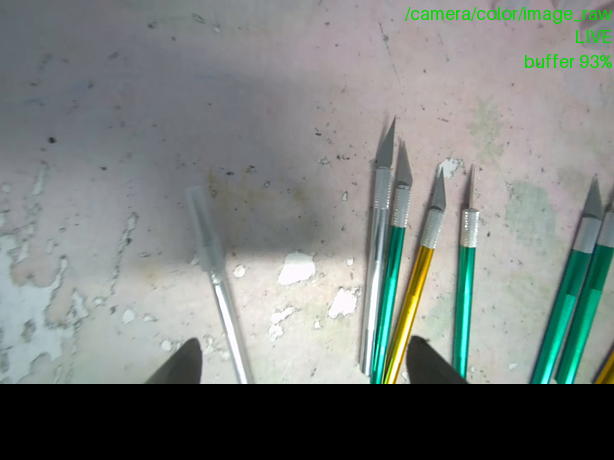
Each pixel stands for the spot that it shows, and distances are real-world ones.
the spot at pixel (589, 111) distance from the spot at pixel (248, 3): 7.7 inches
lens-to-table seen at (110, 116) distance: 4.6 inches
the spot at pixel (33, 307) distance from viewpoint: 4.8 inches
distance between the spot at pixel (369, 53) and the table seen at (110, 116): 5.0 inches
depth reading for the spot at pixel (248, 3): 4.7 inches
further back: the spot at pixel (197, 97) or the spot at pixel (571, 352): the spot at pixel (571, 352)
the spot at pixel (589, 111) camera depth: 5.8 inches
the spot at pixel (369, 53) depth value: 5.0 inches
